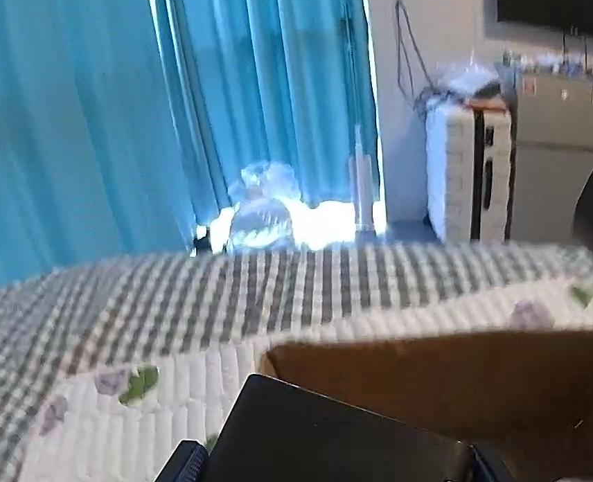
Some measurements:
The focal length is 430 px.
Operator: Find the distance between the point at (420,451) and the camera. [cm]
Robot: Close to 8.6 centimeters.
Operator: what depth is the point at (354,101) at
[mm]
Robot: That's 1954 millimeters.
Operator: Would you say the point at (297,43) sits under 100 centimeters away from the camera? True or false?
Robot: False
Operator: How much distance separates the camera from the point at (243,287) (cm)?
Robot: The depth is 43.8 centimeters.
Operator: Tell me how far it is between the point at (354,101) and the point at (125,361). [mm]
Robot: roughly 1823 millimeters
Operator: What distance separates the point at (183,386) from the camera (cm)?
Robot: Estimated at 33.0 centimeters.
